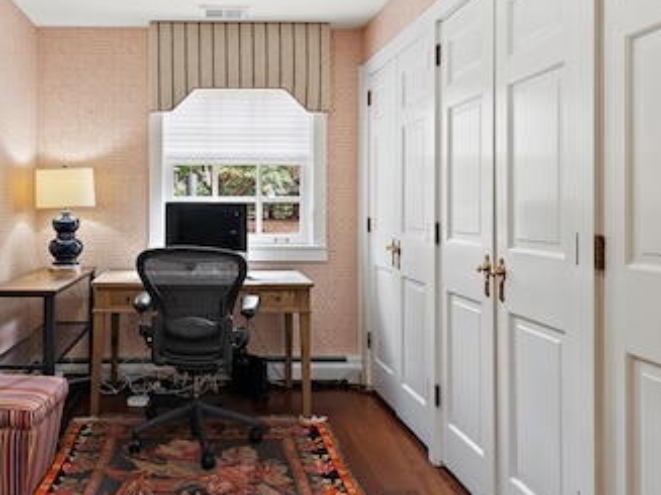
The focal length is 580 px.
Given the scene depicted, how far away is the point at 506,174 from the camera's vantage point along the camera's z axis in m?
2.30

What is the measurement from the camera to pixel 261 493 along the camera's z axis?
8.34ft

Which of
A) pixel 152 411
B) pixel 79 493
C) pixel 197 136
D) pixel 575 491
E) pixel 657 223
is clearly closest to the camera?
pixel 657 223

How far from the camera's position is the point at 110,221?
3844mm

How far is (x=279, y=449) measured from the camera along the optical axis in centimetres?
300

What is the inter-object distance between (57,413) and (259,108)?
7.96ft

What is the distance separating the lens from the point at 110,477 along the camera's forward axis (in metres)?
2.55

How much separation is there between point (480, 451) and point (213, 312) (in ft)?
4.34

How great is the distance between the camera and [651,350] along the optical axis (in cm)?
167

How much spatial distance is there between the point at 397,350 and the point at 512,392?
123 cm

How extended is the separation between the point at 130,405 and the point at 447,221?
2126 mm

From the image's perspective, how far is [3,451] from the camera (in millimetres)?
2218

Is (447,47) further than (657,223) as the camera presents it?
Yes

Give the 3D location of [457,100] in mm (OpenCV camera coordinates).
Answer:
(544, -667, 2675)

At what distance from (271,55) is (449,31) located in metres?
1.53

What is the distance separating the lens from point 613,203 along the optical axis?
1.76 meters

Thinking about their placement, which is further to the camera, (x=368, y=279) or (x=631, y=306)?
(x=368, y=279)

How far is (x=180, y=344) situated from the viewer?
9.52 feet

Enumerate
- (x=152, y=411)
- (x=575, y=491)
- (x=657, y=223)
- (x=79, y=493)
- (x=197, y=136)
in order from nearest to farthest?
1. (x=657, y=223)
2. (x=575, y=491)
3. (x=79, y=493)
4. (x=152, y=411)
5. (x=197, y=136)

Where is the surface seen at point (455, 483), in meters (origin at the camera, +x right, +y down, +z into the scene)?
(0.51, 1.02, 2.79)

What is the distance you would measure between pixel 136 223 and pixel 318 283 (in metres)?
1.35

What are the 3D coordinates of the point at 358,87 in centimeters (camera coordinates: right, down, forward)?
(18, -114, 410)
